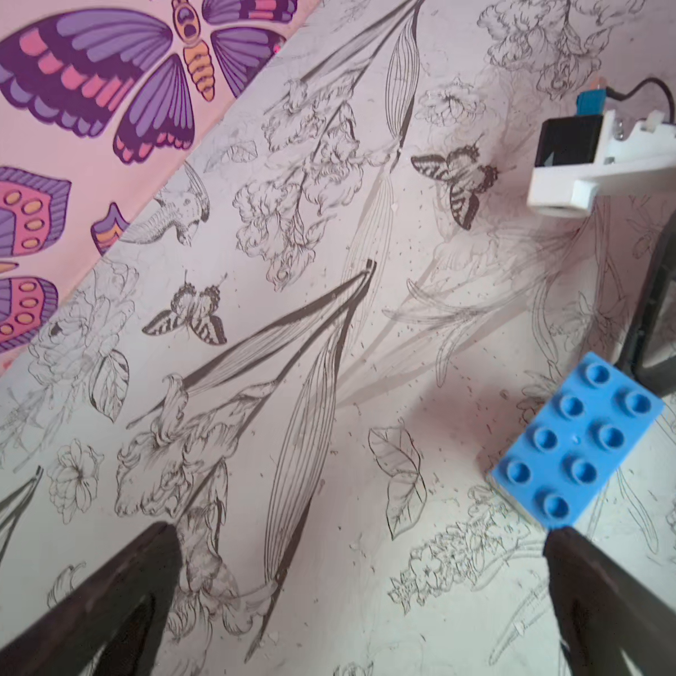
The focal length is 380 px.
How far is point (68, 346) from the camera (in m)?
0.383
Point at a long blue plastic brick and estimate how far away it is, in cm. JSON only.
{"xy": [552, 472], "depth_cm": 14.7}
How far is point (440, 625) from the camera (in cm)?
22.1
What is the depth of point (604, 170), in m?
0.195
